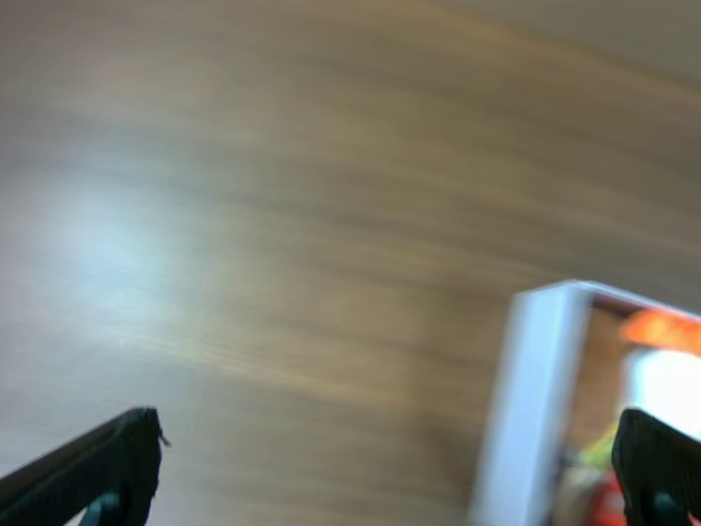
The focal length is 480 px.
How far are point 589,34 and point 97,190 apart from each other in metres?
0.473

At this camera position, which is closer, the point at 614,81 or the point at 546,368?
the point at 546,368

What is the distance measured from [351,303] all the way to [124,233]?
192mm

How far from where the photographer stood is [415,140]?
433 millimetres

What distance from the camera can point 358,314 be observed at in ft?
1.307

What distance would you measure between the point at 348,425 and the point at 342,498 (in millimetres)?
55

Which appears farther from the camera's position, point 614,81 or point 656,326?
point 614,81

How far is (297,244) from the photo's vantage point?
0.407 meters

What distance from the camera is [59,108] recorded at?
16.41 inches

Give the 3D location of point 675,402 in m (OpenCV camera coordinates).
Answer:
(0.250, 0.108, 0.342)

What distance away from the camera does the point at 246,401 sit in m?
0.379

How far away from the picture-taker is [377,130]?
1.419ft

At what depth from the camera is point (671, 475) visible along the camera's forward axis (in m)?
0.072

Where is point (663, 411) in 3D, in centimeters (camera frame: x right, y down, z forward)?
(24.2, 11.5, 34.4)

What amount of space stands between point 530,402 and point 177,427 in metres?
0.264

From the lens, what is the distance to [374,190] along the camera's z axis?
1.382 feet

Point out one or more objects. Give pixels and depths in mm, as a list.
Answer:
- container (536, 395): 316 mm

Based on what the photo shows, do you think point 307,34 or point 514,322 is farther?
point 307,34
